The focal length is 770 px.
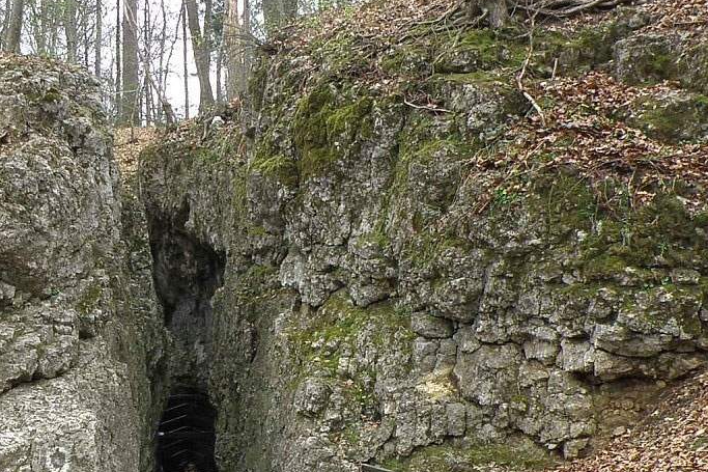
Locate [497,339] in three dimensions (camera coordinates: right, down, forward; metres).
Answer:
(1.44, 1.06, 8.21)

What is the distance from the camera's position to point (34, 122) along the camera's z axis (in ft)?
33.9

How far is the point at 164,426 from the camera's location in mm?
15298

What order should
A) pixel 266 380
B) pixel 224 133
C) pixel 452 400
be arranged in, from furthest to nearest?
pixel 224 133
pixel 266 380
pixel 452 400

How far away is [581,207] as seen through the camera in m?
8.09

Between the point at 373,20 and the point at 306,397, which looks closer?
the point at 306,397

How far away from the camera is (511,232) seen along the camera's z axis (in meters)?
8.26

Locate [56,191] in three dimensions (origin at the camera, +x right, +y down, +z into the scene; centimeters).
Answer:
(-386, -58, 961)

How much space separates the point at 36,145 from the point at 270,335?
13.4ft

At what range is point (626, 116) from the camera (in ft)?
28.8

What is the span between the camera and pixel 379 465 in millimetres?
8256

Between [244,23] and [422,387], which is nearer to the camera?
[422,387]

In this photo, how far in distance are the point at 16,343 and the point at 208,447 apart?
305 inches

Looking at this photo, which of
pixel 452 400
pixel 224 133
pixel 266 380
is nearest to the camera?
pixel 452 400

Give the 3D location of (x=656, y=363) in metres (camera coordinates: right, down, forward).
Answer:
(2.75, 1.17, 7.60)

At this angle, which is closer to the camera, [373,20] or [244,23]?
[373,20]

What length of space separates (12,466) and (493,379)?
5.06 metres

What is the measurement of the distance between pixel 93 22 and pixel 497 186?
21.9m

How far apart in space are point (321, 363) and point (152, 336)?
13.3ft

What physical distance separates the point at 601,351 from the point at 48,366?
5975mm

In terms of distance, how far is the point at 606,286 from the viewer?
7755 mm

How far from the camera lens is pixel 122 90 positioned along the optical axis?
20.5 metres

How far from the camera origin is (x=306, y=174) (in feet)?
34.8
